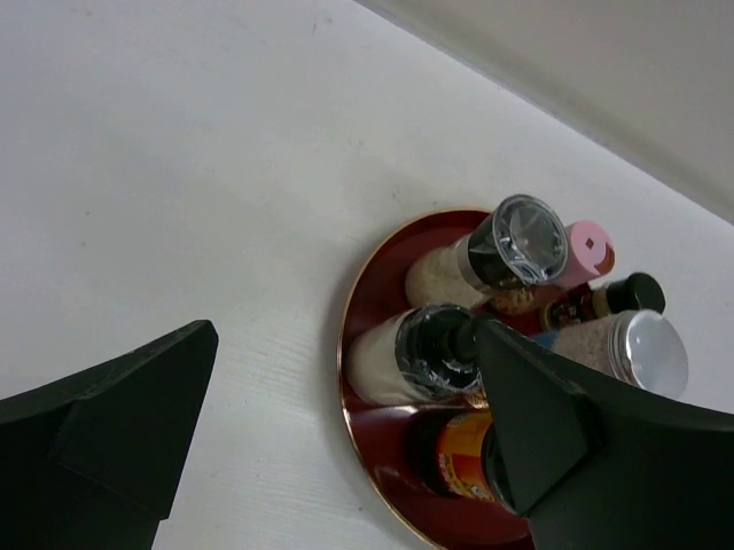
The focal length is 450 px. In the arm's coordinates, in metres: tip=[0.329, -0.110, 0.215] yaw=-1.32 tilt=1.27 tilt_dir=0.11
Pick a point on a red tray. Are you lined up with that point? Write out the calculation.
Red tray: at (457, 524)
Where the gripper would land if lowered vertically: (238, 395)
Error right in the picture: about 0.175 m
Error up in the picture: about -0.093 m
Picture right, in the arm's axes = (cos(yaw), sin(yaw)) = (cos(-1.32), sin(-1.32)) = (0.248, -0.969)
Picture up, in the arm's axes = (-sin(yaw), cos(yaw)) = (0.969, 0.248)
Move = error right * picture right + error up * picture up = 0.175 * (0.248, -0.969) + (-0.093) * (0.969, 0.248) = (-0.047, -0.193) m
Target = tip + move = (0.329, -0.110) + (-0.047, -0.193) = (0.282, -0.303) m
Distance to move = sqrt((-0.047)^2 + (-0.193)^2) = 0.199 m
Lined up (within 0.02 m)? 0.199 >= 0.02, so no
